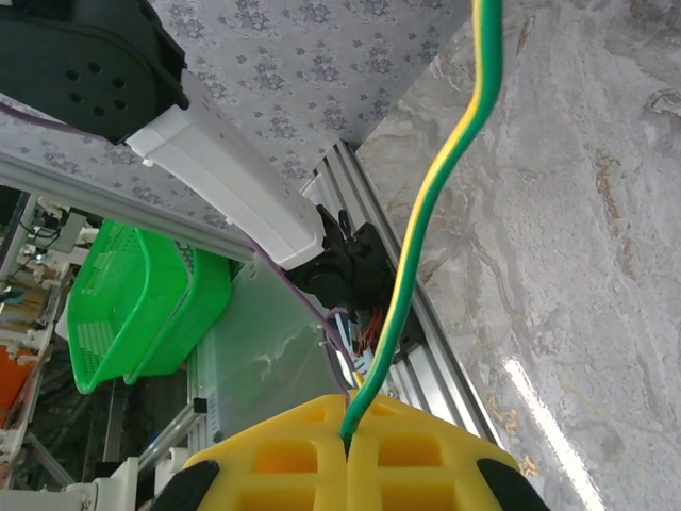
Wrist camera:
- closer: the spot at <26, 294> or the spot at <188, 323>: The spot at <188, 323>.
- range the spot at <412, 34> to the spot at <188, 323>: 65.8 centimeters.
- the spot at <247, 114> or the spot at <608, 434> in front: The spot at <608, 434>.
